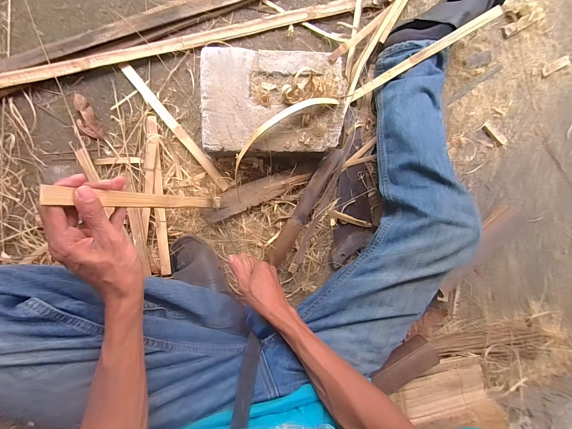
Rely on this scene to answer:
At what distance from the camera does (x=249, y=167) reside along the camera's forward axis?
0.592m

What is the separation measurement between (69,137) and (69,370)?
482 mm

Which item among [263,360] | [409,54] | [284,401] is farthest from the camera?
[409,54]

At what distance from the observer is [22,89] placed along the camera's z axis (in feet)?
1.720

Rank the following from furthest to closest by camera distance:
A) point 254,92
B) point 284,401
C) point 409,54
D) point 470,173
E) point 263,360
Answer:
1. point 470,173
2. point 409,54
3. point 254,92
4. point 263,360
5. point 284,401

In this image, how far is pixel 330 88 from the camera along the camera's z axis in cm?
52.2

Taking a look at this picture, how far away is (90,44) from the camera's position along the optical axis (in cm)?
53.1

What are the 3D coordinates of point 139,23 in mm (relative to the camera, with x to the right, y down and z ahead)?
(-303, -396, 541)

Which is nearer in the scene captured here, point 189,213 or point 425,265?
point 425,265

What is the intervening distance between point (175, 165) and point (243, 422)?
0.489 metres

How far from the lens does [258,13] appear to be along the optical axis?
59.6 centimetres

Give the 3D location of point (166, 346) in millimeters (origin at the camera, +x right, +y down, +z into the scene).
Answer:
(-166, 183, 356)

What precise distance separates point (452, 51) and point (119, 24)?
0.771 m

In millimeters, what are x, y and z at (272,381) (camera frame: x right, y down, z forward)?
(-20, 243, 376)

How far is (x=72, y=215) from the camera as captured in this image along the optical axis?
27.9 centimetres

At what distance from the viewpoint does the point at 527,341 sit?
0.728 metres

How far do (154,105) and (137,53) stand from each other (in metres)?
0.108

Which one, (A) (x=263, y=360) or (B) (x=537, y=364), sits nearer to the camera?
(A) (x=263, y=360)

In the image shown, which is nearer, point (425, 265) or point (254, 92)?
point (425, 265)

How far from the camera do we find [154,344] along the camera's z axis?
34.5cm

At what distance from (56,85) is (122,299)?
20.74 inches

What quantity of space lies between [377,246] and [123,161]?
0.549m

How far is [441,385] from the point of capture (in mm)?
640
